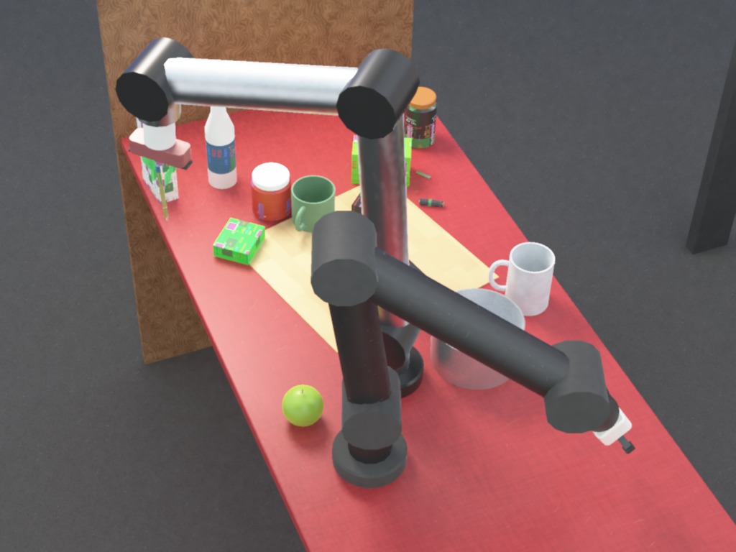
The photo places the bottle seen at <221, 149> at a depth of 2.87 meters.
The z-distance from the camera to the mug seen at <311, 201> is 2.90 meters.
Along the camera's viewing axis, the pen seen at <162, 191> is 2.47 meters out.
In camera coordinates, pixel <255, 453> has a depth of 3.36 meters.
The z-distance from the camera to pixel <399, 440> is 2.42 meters.
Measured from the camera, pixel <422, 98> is 2.98 meters away.
